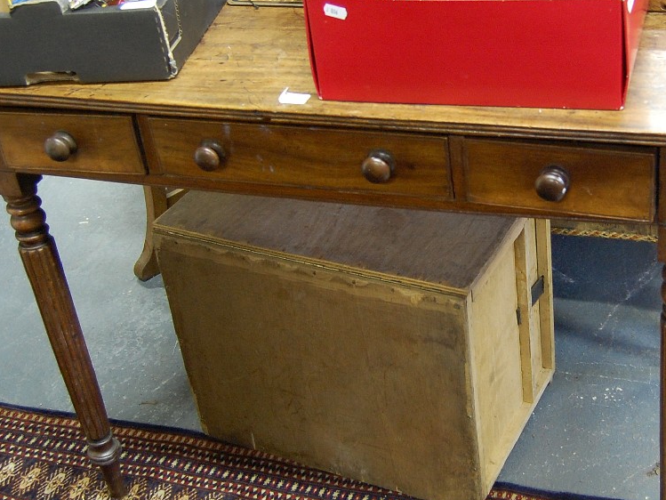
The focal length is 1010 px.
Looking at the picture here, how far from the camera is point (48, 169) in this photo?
5.16 feet

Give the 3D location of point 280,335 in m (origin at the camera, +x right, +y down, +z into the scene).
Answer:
(-0.10, 0.16, 1.83)

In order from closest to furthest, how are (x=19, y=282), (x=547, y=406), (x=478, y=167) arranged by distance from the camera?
(x=478, y=167) → (x=547, y=406) → (x=19, y=282)

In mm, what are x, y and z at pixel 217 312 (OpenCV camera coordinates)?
(-216, 117, 1885)

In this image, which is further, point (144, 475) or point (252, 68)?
point (144, 475)

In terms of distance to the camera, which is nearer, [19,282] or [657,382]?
[657,382]

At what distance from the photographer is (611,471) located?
6.07 ft

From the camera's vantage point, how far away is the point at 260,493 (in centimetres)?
192

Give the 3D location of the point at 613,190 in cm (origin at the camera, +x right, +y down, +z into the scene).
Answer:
(35, -7, 124)

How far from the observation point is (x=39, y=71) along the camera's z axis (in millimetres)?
1497

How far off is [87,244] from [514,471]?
1399 millimetres

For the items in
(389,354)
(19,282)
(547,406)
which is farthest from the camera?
(19,282)

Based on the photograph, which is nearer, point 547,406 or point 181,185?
point 181,185

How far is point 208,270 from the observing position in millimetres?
1846

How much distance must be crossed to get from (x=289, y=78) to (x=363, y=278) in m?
0.40

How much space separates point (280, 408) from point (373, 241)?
403 mm

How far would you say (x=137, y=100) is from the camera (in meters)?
1.43

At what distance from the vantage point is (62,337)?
70.5 inches

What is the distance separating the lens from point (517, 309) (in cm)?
189

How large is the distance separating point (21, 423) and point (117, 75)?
1.02 meters

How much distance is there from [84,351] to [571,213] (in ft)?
3.17

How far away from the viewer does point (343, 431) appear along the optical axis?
1.87 meters

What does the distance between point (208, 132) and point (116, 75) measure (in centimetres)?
17
